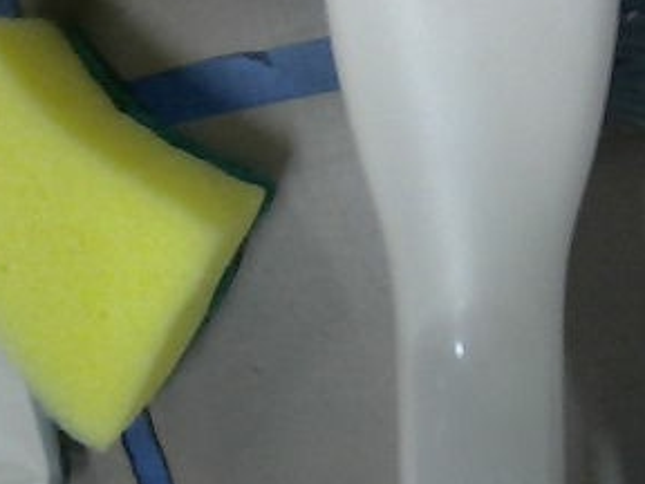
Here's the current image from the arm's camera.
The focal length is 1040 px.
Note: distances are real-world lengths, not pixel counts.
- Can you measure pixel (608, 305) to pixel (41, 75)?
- 10.7cm.
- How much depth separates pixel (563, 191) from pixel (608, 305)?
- 4.6cm.
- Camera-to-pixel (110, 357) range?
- 19.1cm.
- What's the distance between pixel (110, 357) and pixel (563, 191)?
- 9.3cm.
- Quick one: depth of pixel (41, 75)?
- 18.3cm.
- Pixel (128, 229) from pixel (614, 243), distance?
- 8.4cm.
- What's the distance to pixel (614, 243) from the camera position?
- 17.7cm.
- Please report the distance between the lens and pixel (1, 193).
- 18.8cm.
